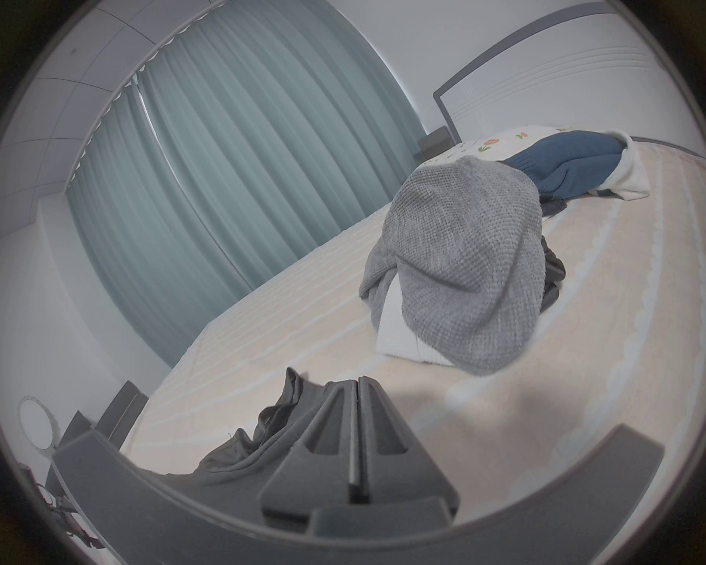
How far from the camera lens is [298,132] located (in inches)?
39.72

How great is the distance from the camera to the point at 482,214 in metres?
0.107

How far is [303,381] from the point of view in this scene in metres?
0.201

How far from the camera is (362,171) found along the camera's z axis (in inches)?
45.88

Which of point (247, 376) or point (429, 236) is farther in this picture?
point (247, 376)

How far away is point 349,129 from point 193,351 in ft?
5.126

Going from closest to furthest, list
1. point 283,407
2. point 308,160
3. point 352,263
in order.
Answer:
point 283,407 → point 352,263 → point 308,160

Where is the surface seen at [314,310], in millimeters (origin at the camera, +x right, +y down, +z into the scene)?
(-72, 53, 358)

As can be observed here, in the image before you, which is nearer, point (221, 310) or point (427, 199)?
point (427, 199)

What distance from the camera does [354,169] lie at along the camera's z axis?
1.154 m

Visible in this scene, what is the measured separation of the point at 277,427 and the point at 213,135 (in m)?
1.623

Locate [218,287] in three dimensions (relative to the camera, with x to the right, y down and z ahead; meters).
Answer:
(-1.049, 0.037, 1.299)

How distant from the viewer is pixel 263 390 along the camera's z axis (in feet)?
0.755

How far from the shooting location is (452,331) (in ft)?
0.335

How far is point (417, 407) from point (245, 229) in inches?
55.23

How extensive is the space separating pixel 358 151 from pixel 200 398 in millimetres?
1432

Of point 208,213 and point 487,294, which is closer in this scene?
point 487,294

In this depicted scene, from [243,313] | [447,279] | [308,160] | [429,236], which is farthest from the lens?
[308,160]

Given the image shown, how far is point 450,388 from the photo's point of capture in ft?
0.393

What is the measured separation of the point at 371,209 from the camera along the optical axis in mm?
1269

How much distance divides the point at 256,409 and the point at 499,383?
0.871 ft

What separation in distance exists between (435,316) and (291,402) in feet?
0.552

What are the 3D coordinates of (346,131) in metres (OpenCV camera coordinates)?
(-0.036, -0.999, 1.047)
